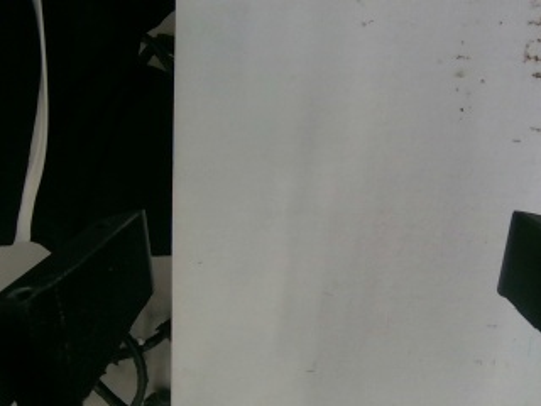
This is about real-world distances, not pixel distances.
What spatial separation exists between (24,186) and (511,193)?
0.381 m

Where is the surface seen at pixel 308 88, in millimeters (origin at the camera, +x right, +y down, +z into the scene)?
(25, -73, 235)

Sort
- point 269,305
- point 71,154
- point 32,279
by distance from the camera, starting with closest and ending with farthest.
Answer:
point 32,279
point 269,305
point 71,154

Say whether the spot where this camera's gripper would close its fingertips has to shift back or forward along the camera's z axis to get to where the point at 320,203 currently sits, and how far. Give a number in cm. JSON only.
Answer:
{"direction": "forward", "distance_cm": 13.1}

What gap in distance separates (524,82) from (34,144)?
372 millimetres

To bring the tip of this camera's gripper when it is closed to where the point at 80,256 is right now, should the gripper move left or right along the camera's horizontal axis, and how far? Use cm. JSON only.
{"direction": "left", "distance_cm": 5.0}

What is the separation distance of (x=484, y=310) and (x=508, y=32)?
0.181 meters

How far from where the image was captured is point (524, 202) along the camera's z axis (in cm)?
23.1

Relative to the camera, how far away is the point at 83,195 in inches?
13.87

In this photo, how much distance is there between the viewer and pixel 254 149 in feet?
0.795

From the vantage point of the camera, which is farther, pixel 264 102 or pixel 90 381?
pixel 264 102

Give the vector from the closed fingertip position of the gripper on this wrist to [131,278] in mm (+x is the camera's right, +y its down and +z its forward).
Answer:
(-46, 11, -27)

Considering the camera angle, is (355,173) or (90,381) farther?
(355,173)

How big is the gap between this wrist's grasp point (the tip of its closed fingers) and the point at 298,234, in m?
0.135

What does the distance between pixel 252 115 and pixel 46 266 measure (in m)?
0.188

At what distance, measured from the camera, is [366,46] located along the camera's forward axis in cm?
22.9

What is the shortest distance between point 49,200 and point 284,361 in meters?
0.255

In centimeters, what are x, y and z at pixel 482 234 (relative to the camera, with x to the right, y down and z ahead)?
(14.1, 2.1, 23.6)

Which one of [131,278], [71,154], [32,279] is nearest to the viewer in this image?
[32,279]

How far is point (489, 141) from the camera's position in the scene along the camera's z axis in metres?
0.229

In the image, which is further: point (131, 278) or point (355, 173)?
point (355, 173)

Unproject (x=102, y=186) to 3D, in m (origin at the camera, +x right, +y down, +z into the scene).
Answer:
(-0.158, -0.015, 0.355)

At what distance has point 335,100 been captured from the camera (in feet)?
0.768

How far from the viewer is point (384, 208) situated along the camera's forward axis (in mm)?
239

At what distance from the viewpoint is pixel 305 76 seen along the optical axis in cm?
23.4

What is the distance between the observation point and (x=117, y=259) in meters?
0.080

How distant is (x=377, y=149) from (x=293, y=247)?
0.085 m
